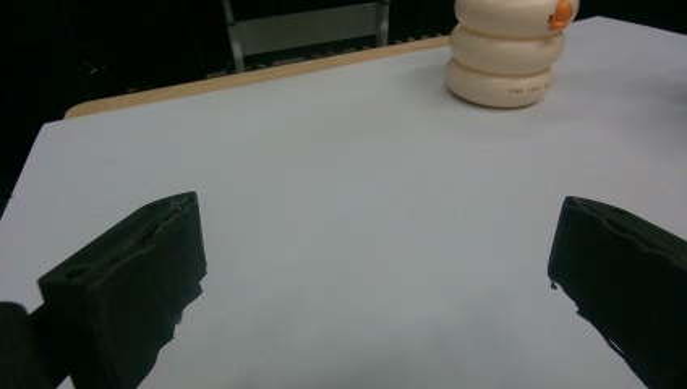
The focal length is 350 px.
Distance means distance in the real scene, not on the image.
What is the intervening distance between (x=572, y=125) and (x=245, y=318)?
31.4 cm

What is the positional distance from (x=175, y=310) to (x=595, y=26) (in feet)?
2.242

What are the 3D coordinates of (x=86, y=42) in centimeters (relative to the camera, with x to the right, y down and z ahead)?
(-99.5, -58.9, 135.2)

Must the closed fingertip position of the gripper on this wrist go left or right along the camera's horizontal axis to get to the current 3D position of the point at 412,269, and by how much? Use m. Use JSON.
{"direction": "right", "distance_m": 0.029}

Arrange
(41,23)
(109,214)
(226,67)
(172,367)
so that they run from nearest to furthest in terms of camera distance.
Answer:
(172,367), (109,214), (41,23), (226,67)

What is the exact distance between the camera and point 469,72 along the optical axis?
0.334m

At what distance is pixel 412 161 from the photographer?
278mm

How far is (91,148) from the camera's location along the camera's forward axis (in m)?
0.308

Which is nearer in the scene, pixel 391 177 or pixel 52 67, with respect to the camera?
pixel 391 177

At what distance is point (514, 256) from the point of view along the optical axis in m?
0.201

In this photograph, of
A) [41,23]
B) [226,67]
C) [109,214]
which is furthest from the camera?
[226,67]

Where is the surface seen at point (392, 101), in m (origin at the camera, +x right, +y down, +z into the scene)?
(0.051, -0.097, 0.362)

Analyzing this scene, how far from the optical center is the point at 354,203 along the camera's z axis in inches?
9.50

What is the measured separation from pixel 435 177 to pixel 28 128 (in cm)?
140.1

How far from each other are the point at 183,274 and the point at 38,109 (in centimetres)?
144.1

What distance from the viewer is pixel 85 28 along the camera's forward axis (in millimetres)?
1329

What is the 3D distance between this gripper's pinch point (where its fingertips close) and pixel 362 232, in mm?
107

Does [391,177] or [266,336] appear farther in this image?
[391,177]

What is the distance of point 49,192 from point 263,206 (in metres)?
0.167

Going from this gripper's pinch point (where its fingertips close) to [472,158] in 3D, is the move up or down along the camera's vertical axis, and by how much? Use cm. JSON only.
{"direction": "up", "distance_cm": 3.7}

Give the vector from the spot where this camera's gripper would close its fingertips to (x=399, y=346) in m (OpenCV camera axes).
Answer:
(0.016, 0.063, 0.050)

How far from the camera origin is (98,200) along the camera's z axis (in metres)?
0.252

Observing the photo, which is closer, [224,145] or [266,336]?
[266,336]

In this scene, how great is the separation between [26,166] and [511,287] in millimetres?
373

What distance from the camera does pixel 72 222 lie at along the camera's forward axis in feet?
0.770

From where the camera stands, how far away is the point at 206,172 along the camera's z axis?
0.274 m

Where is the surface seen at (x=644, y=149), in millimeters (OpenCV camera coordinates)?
(241, -36, 280)
